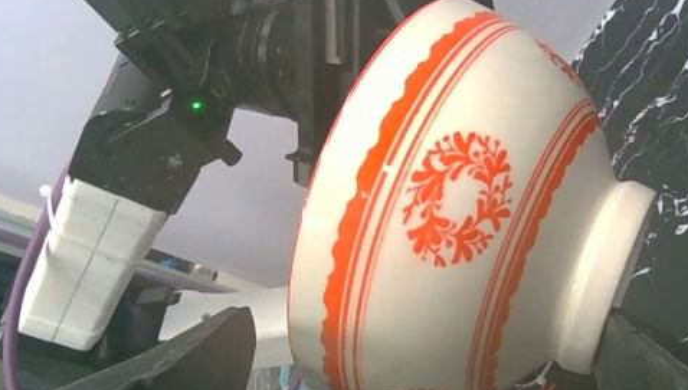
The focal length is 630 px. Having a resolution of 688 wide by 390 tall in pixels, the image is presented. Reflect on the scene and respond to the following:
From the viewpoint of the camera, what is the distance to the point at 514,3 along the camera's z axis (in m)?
0.686

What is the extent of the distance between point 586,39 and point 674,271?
12.45 inches

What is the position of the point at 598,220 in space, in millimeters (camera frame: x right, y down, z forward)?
(57, 6, 134)

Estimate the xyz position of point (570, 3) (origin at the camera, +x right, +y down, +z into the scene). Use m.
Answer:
(0.256, -0.216, 0.690)

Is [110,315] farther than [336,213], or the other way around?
[110,315]

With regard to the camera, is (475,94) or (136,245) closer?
(475,94)

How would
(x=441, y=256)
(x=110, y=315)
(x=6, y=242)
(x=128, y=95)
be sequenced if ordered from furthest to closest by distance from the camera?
(x=6, y=242) → (x=110, y=315) → (x=128, y=95) → (x=441, y=256)

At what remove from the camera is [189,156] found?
325mm

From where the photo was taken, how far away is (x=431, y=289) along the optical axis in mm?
122

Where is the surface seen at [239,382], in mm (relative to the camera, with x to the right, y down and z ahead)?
(-22, 41, 138)

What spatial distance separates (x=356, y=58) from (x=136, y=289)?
0.354 meters

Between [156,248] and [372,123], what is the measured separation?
2.298 ft

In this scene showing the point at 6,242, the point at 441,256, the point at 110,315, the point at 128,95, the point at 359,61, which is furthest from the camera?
the point at 6,242

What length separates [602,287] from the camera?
5.09 inches

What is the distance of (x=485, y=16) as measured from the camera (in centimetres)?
14.4

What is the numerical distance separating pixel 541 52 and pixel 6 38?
0.638 metres

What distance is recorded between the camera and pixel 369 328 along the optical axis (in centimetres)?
12.6

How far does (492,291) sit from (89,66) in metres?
0.630

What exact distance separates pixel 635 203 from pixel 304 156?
0.134 meters

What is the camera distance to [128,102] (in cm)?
32.0

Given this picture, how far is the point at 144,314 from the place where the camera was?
1.671ft

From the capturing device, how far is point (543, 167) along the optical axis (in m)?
0.124

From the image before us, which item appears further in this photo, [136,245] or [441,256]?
[136,245]
